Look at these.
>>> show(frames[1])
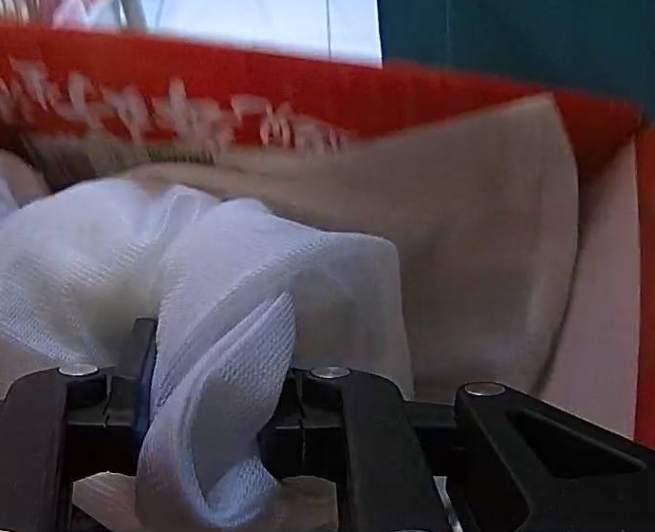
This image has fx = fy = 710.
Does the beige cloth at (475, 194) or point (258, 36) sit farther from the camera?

Point (258, 36)

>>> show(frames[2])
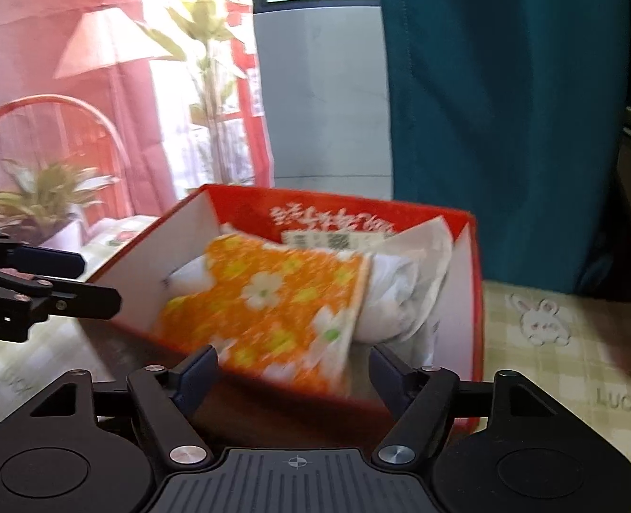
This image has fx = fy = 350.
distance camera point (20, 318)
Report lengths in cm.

11.8 cm

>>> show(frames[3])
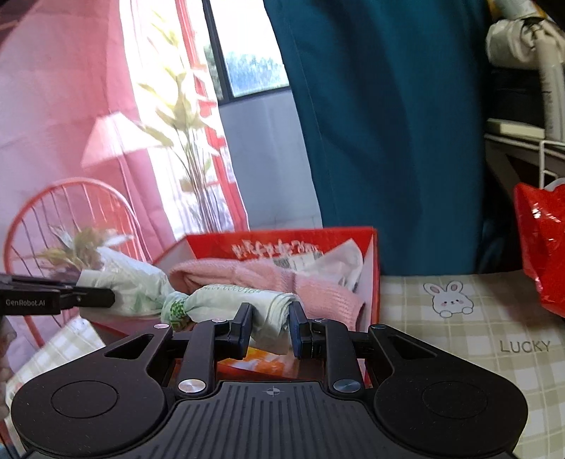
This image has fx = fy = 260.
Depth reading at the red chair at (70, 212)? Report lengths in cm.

48.9 cm

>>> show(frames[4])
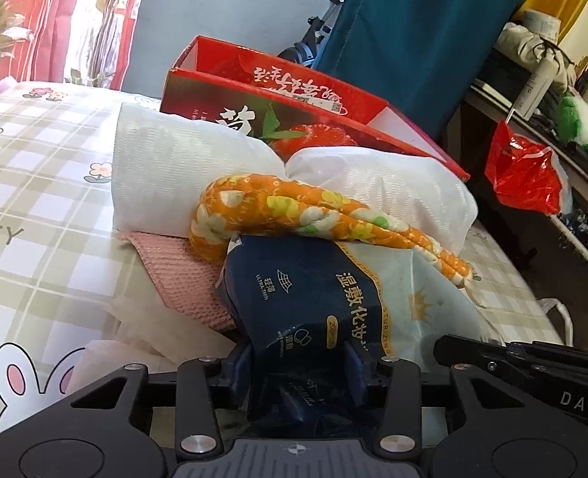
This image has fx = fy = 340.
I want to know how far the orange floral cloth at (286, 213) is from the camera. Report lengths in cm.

16.3 cm

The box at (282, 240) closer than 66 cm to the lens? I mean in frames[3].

Yes

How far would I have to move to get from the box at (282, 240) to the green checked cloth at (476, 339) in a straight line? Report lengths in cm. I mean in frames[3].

30.6 cm

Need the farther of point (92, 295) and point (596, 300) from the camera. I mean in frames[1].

Point (596, 300)

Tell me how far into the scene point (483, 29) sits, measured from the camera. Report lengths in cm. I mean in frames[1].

28.2 cm

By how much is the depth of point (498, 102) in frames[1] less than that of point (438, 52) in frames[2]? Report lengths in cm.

14.6 cm

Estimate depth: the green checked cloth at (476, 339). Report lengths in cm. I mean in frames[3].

25.0 cm

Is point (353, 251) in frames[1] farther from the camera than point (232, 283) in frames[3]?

No

